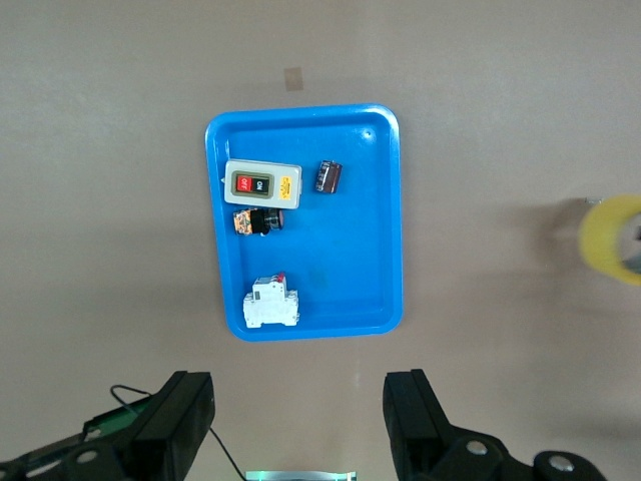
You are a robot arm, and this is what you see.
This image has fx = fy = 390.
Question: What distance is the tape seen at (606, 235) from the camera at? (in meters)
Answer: The tape seen at (606, 235) is at a depth of 0.482 m.

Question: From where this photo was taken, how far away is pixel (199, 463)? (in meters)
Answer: Pixel (199, 463) has a depth from the camera of 0.668 m.

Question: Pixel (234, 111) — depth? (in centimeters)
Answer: From the viewpoint of this photo, pixel (234, 111) is 51.9 cm away.

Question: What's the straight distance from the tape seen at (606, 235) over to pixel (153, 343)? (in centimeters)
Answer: The distance separating the tape seen at (606, 235) and pixel (153, 343) is roughly 66.1 cm.

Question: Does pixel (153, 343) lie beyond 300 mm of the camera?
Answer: yes

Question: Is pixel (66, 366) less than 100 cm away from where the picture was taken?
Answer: yes

